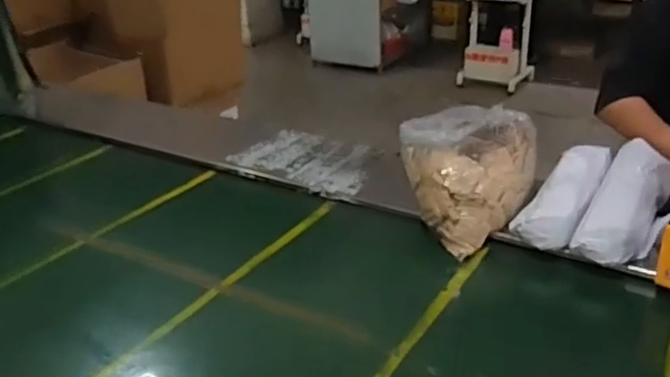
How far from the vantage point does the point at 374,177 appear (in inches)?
62.68

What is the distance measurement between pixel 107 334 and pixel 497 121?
82.9 cm

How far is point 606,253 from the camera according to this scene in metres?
1.097

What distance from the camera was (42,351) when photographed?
1.137 m

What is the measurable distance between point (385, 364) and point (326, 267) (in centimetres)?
65.7

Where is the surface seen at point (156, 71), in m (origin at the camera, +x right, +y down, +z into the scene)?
(-0.743, -0.488, 2.728)

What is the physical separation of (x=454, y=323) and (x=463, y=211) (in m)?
0.217

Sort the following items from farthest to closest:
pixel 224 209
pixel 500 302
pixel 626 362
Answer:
pixel 224 209, pixel 500 302, pixel 626 362

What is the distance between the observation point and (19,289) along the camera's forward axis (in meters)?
1.146

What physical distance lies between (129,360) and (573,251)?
0.754m

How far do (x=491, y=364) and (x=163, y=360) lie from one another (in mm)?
595

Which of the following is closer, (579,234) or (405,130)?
(579,234)

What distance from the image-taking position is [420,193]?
1243 mm

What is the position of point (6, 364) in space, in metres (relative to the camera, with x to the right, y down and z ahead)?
(-0.553, 0.297, 1.116)

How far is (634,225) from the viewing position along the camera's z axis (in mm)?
1127

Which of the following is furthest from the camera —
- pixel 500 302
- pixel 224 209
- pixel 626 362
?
pixel 224 209

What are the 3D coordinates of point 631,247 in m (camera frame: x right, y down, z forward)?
(0.513, 0.103, 1.105)

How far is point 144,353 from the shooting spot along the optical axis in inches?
39.01

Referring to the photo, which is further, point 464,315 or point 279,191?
point 279,191

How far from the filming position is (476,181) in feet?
3.957

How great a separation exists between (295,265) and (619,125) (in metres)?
0.804

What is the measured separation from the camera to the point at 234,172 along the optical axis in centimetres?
154.0

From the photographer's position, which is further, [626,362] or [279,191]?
[279,191]
